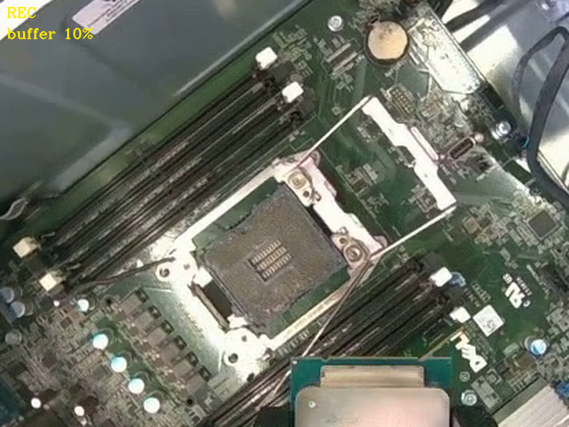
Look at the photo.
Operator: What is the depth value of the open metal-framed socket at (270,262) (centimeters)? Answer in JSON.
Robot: {"value_cm": 28.1}
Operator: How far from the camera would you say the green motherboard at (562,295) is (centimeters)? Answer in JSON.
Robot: {"value_cm": 27.2}
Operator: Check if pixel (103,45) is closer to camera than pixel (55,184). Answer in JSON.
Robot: {"value": true}
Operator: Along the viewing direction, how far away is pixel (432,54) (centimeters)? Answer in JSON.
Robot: {"value_cm": 27.5}
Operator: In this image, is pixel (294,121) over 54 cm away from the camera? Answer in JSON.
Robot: {"value": false}
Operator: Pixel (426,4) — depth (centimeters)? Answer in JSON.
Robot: {"value_cm": 27.5}
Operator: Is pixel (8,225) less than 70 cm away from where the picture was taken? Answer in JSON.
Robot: {"value": true}
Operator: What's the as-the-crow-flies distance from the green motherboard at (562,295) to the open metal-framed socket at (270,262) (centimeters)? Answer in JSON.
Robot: {"value_cm": 15.5}
